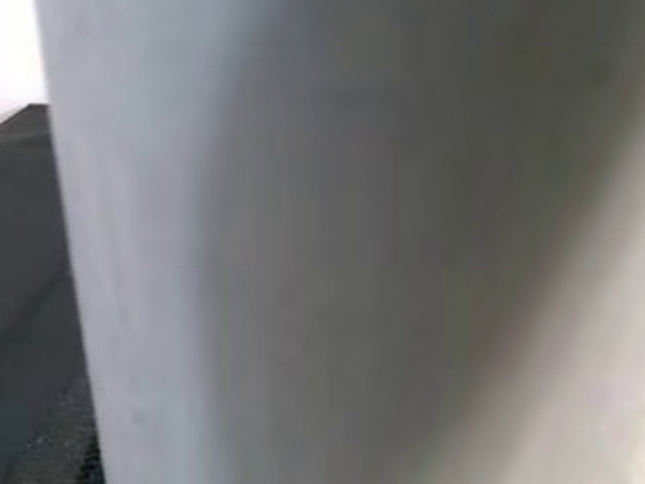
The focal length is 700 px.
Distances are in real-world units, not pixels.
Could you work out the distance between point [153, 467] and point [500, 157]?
38 millimetres
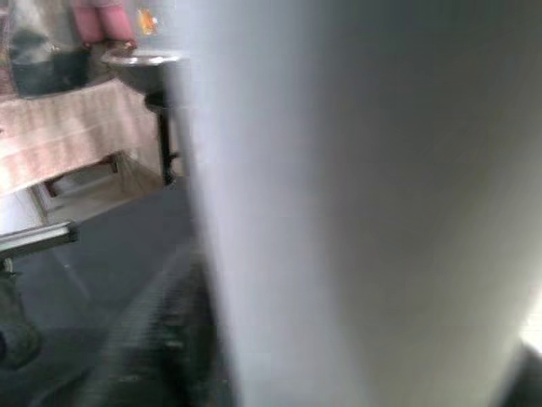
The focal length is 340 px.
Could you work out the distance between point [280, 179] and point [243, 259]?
15 millimetres
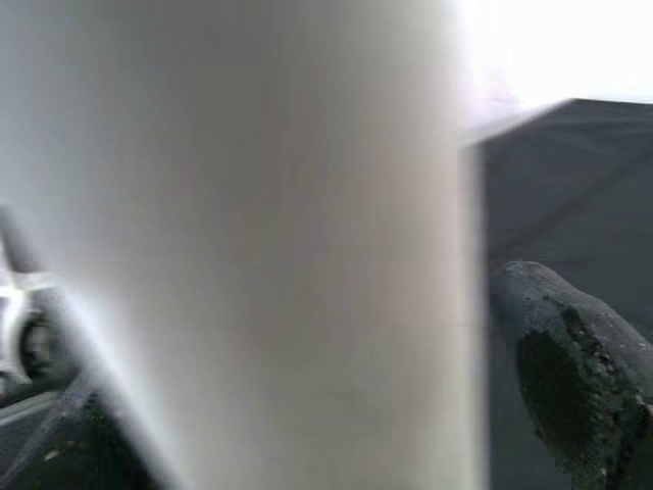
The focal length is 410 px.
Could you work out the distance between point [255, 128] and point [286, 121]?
7 millimetres
